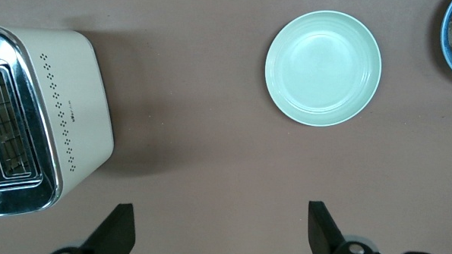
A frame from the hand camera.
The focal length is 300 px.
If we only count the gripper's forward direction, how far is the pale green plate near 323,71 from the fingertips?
36.6 cm
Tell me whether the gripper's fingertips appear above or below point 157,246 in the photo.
above
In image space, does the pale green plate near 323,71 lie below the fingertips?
no
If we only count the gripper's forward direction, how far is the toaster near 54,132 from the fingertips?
21.8 cm
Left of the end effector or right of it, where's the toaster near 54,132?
left
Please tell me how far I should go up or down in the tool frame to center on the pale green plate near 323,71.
up 7.7 cm
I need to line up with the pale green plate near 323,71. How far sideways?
right 15.4 cm
